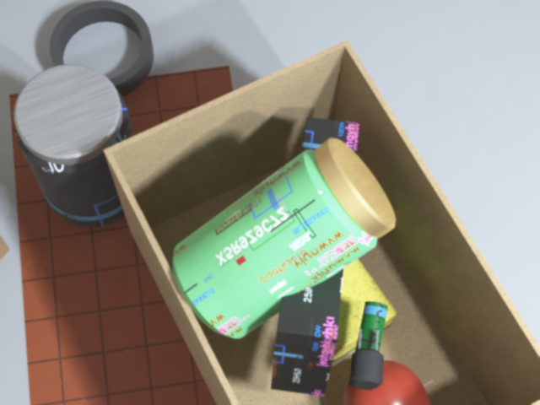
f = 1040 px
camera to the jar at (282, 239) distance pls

675 mm

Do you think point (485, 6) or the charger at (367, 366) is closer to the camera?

the charger at (367, 366)

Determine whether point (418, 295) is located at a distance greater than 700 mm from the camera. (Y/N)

Y

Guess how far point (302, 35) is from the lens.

982 mm

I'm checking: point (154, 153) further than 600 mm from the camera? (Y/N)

Y

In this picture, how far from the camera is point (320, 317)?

689 mm

